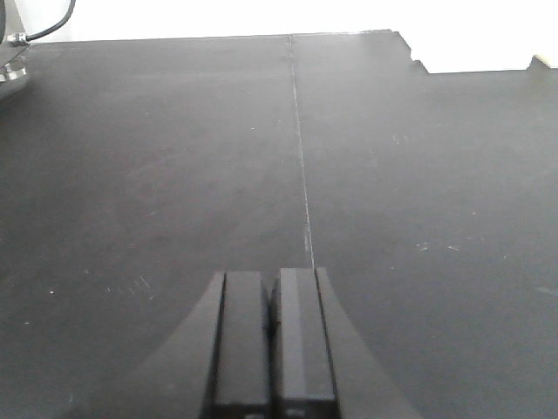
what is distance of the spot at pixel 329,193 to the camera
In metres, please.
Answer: 0.378 m
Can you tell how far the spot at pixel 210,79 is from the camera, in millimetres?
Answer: 601 mm
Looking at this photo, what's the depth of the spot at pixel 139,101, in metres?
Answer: 0.550 m
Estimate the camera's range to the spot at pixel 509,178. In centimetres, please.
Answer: 38.4 cm
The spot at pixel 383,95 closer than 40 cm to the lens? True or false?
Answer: false
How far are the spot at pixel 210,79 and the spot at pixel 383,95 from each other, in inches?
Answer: 9.3 in
